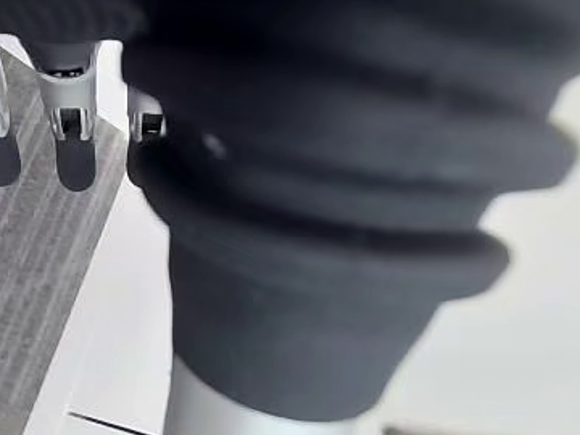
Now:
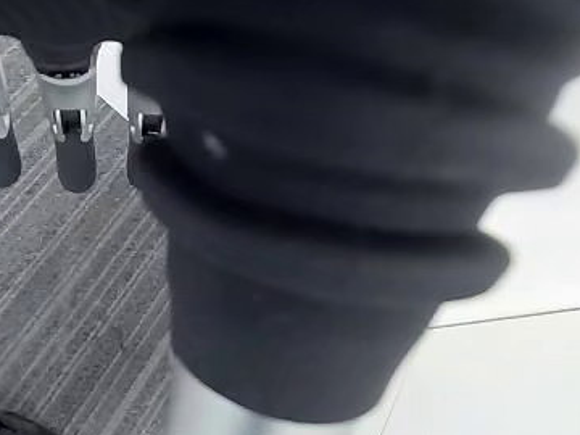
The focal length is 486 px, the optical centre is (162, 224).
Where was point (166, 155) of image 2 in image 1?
on the gripper
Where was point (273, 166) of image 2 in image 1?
on the gripper
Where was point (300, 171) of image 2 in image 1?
on the gripper
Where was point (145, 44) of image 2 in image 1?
on the gripper
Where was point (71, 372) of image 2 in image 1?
out of view
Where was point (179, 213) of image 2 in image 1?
on the gripper
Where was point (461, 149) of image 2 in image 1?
on the gripper
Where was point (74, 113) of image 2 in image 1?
on the gripper
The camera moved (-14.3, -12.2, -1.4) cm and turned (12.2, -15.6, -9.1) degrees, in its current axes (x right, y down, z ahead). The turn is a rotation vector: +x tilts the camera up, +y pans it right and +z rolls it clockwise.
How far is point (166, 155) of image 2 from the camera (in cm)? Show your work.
In image 1: it moves with the camera, so can't triangulate
Depth ≈ 7.2 cm
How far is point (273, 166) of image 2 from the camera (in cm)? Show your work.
In image 1: it moves with the camera, so can't triangulate
Depth ≈ 6.1 cm
